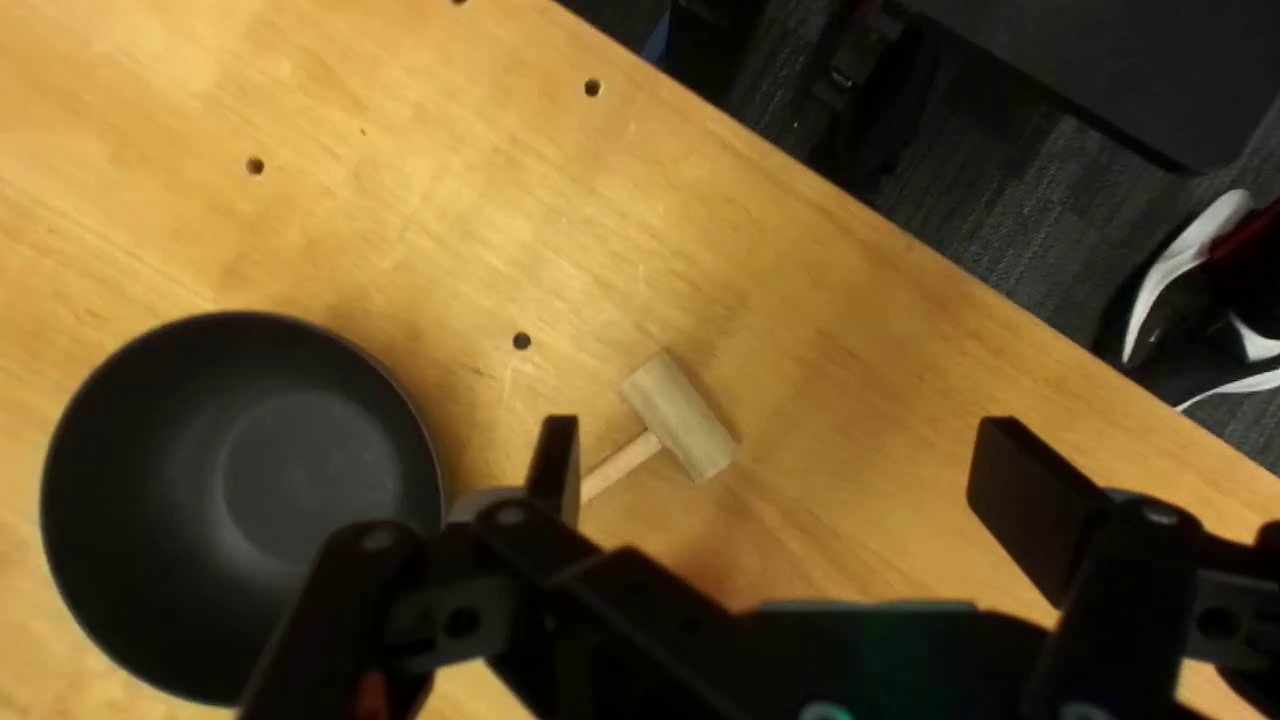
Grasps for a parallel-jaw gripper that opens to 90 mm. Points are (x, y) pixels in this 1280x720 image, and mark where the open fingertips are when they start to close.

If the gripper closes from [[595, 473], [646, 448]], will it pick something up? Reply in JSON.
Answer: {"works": false, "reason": "too_narrow"}

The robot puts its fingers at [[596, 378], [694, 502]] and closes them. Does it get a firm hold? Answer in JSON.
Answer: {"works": true}

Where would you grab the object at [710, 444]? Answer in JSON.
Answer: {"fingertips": [[588, 388], [721, 497]]}

